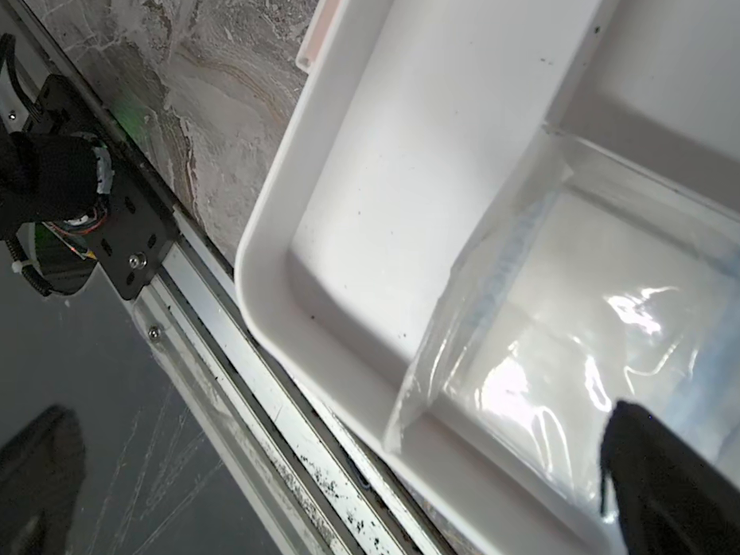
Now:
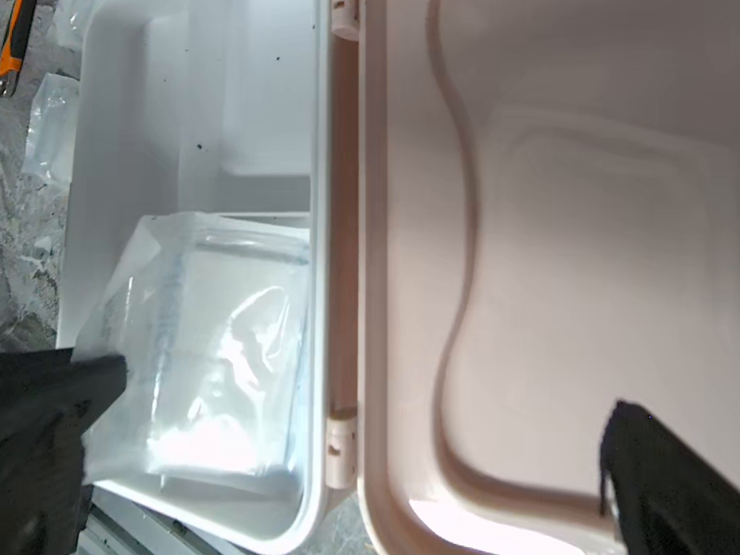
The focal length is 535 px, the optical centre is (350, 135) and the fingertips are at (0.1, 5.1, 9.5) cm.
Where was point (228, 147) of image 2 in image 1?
[620, 48]
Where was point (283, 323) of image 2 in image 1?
[674, 341]
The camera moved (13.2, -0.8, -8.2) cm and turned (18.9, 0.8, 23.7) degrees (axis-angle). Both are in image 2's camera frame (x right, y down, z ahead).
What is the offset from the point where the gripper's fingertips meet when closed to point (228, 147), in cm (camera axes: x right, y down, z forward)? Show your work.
Same point in image 1: (620, 48)
Lens distortion: small
With the camera's turn undone = (620, 48) rotated by (-18.9, -0.8, -23.7) degrees = (583, 124)
Shift in x = 583 - 228 = 355 px
Pixels from centre = 583 - 350 = 233 px
Depth = (focal length · move right - pixels from centre · move ahead) / shift = (535 · 13.2 - 233 · (-8.2)) / 355 = (7062 - (-1910.6)) / 355 = 8972.6 / 355 = 25.3 cm
Right of the camera = (x - centre x) · depth / focal length = (228 - 350) · 25.3 / 535 = -5.8 cm
Down from the camera = (y - centre y) · depth / focal length = (147 - 135) · 25.3 / 535 = 0.6 cm
Offset = (right, down, depth) - fingertips = (-5.8, 0.6, 25.3) - (0.1, 5.1, 9.5) = (-5.9, -4.5, 15.8) cm
Is that point where the fingertips would close? no
